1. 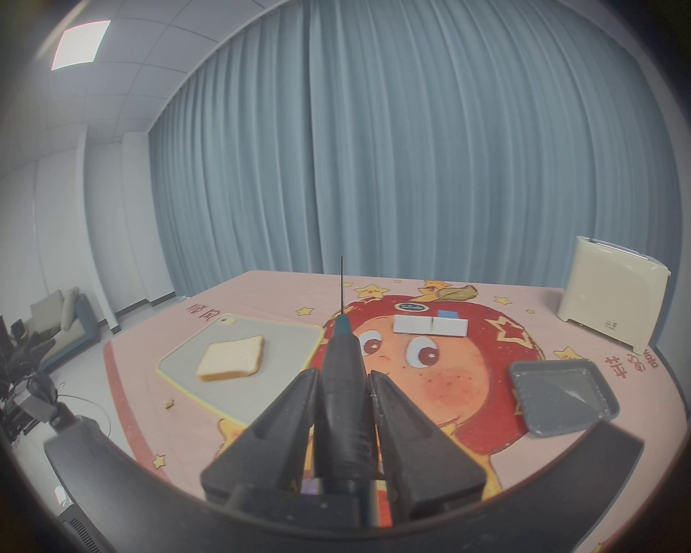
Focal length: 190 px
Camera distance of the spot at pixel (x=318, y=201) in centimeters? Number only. 100.2
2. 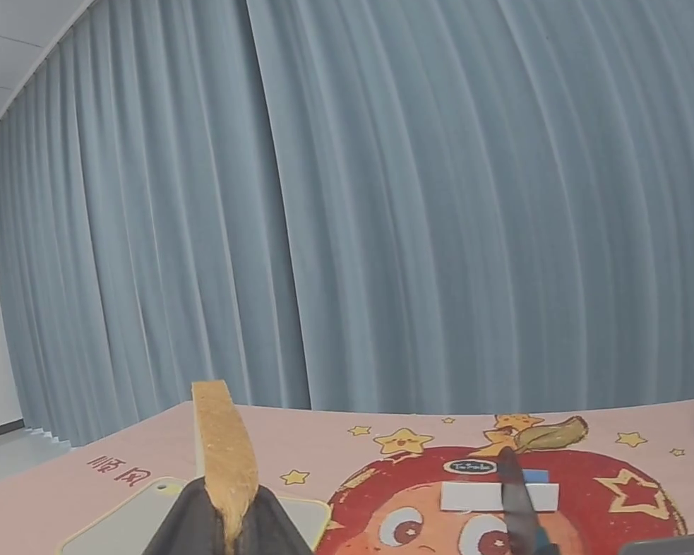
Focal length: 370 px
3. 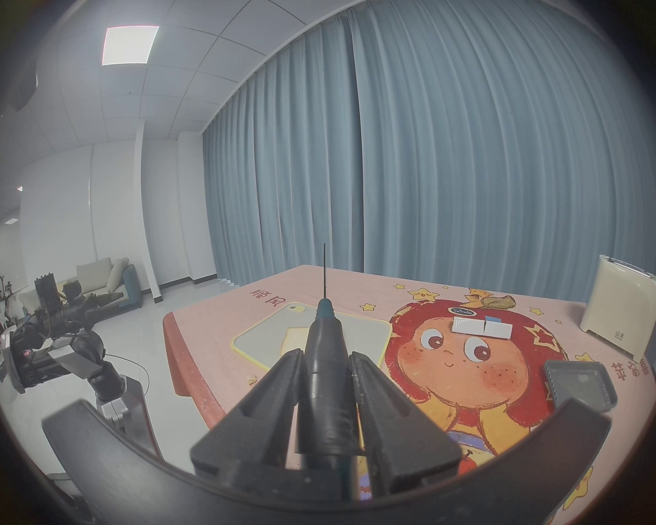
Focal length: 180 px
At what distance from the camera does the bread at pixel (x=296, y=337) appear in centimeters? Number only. 28.8
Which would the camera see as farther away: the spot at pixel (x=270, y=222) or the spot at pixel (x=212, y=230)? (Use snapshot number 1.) spot at pixel (x=212, y=230)
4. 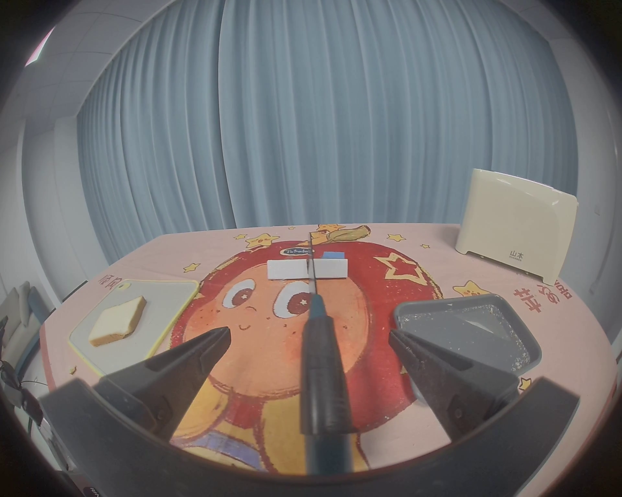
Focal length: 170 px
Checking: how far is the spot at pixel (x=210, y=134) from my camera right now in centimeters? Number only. 77.7
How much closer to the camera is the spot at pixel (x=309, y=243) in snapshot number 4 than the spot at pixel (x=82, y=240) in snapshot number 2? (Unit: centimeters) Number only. 133.8
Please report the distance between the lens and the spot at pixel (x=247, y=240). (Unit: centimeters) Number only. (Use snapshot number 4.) 39.7
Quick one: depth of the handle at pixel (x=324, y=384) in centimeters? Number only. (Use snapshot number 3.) 6.4
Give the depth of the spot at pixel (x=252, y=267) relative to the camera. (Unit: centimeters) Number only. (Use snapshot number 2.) 126.7
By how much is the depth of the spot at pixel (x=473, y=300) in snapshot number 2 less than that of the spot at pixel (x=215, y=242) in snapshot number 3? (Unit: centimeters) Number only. 179.1
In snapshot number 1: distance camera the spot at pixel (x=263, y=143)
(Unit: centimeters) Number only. 104.4
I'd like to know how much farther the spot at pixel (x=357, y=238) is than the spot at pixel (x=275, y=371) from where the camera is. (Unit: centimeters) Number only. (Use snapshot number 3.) 109.2
